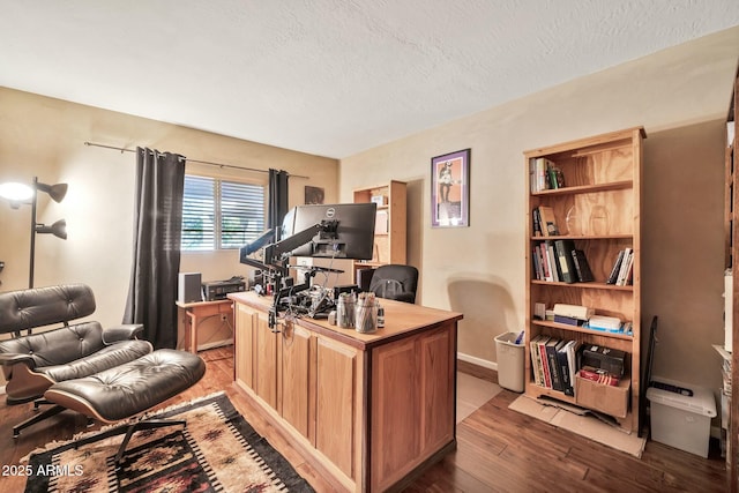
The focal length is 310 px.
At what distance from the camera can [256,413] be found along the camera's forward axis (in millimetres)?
2191

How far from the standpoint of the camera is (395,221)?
11.8ft

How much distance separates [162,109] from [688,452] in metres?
4.76

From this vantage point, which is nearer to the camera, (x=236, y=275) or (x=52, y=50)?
(x=52, y=50)

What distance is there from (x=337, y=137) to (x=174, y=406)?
3.16 meters

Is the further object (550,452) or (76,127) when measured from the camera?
(76,127)

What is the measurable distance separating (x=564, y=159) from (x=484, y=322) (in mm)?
1609

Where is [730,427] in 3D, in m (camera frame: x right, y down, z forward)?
(1.54, 0.77, 1.30)

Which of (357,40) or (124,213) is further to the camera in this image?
(124,213)

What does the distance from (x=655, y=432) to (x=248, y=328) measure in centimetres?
274

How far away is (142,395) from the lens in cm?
171

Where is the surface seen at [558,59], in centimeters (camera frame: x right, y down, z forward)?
(133, -132, 216)

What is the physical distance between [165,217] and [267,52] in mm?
2134

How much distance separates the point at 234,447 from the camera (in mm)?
1835

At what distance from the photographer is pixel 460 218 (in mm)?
3191

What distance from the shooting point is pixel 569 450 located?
182cm

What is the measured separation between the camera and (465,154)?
10.3 ft

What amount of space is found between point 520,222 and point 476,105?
1.19 meters

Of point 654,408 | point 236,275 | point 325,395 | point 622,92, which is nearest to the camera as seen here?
point 325,395

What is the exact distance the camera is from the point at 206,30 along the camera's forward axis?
186 cm

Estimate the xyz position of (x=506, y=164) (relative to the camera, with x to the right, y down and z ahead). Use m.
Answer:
(1.28, -0.77, 2.85)

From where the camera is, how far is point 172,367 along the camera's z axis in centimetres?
197

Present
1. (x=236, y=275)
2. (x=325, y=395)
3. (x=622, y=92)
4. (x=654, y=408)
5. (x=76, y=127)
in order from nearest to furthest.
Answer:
(x=325, y=395) → (x=654, y=408) → (x=622, y=92) → (x=76, y=127) → (x=236, y=275)
